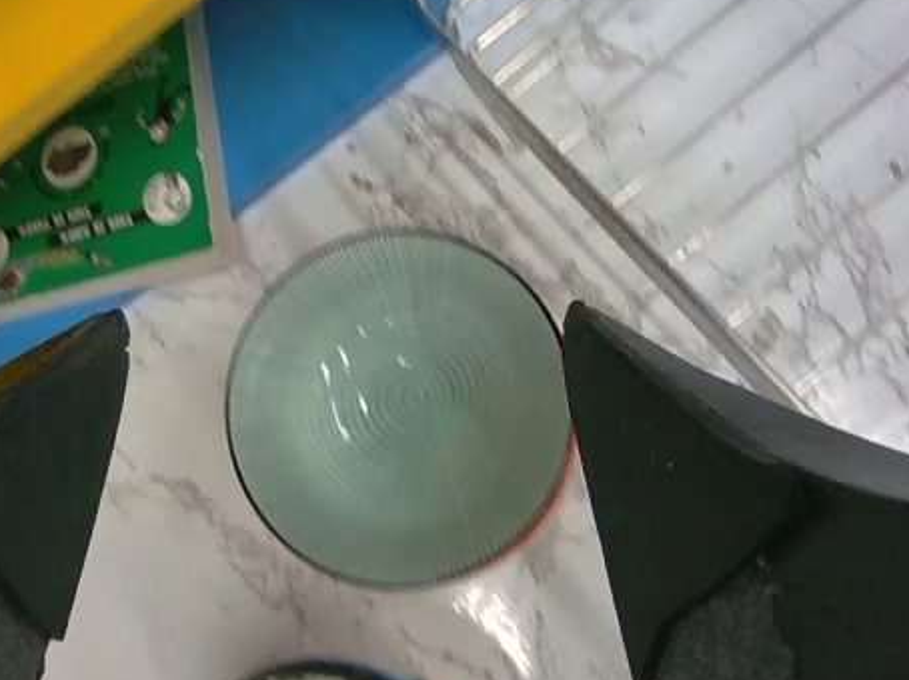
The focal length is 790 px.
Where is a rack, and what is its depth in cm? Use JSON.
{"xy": [715, 5], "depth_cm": 33.5}
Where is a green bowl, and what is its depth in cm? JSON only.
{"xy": [401, 421], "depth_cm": 29.2}
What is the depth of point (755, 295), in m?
0.299
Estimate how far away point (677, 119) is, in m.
0.326
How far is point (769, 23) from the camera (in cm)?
32.7
